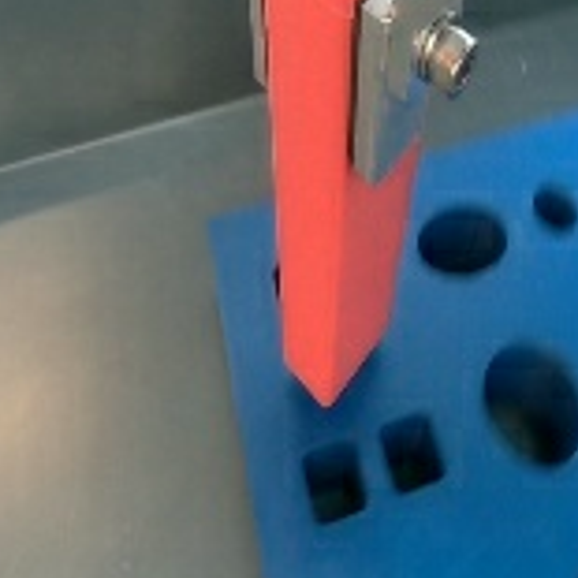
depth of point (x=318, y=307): 7 in
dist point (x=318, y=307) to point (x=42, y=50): 10 in
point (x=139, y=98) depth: 15 in
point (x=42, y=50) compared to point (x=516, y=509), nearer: point (x=516, y=509)
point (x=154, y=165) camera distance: 15 in
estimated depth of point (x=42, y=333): 13 in
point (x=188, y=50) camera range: 14 in
